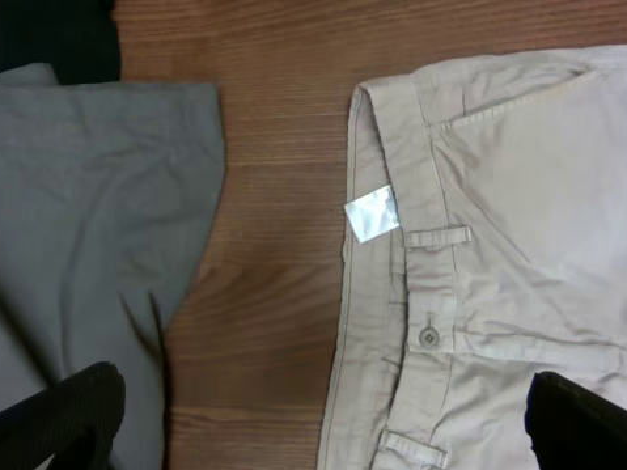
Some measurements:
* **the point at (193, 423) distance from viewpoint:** 37.5 cm
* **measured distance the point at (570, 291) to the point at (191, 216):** 32.2 cm
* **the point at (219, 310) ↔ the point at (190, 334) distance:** 3.3 cm
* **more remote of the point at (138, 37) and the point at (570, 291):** the point at (138, 37)
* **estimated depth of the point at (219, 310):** 37.9 cm
